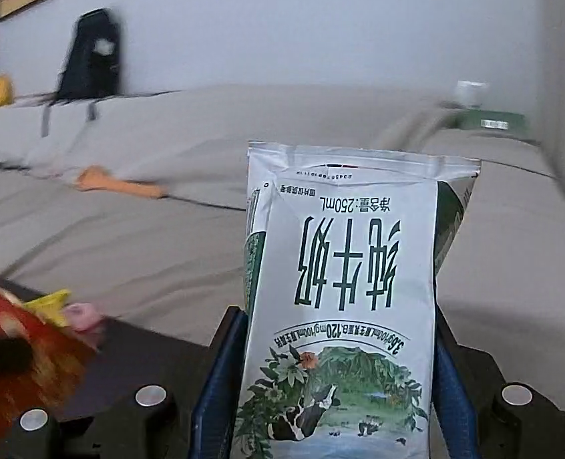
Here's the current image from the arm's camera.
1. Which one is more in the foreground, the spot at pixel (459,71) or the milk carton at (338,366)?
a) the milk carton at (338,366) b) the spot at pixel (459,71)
a
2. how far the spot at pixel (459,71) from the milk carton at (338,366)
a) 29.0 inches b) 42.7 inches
b
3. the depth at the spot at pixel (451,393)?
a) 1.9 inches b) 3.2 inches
b
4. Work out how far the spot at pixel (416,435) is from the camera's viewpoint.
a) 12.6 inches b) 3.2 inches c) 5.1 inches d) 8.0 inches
b
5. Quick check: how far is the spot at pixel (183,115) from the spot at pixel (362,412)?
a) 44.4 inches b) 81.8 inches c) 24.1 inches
a
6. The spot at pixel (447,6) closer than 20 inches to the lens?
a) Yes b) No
b
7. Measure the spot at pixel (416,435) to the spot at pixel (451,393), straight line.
0.5 inches
